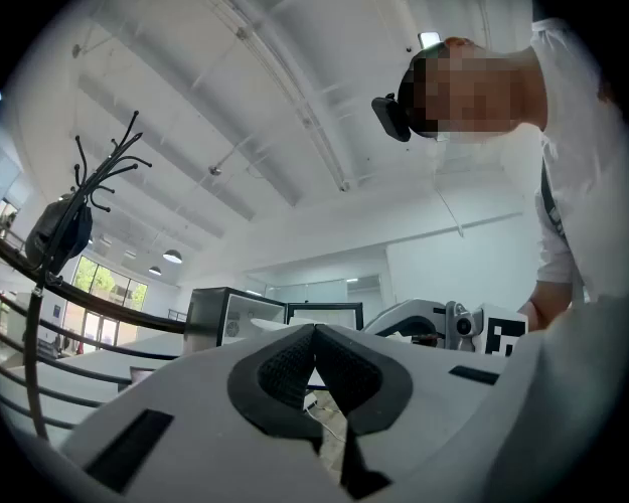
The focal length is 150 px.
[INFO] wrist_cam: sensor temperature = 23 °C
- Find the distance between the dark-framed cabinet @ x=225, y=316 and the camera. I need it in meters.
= 0.57
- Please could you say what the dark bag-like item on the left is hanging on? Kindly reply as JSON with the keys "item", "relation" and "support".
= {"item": "dark bag-like item", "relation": "hanging on", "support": "black coat rack"}
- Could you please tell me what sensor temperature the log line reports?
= The log line reports a sensor temperature of 23 °C.
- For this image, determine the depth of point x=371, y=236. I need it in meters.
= 2.51
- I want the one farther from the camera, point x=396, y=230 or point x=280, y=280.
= point x=280, y=280
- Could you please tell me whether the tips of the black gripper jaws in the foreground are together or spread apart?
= Together at the tips
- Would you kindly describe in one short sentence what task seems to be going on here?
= A person wearing a head-mounted device seems to be working with grippers near a box-shaped unit.
